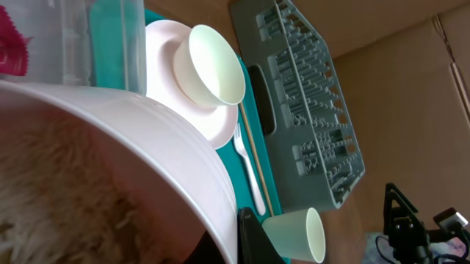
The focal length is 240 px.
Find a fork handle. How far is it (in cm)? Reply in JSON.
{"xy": [260, 205], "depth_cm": 39.9}
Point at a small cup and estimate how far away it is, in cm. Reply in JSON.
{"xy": [208, 70], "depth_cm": 36.2}
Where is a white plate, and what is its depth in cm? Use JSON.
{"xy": [213, 120], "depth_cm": 35.5}
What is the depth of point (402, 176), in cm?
94.5
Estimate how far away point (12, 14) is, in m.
0.192
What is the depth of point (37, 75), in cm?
19.4
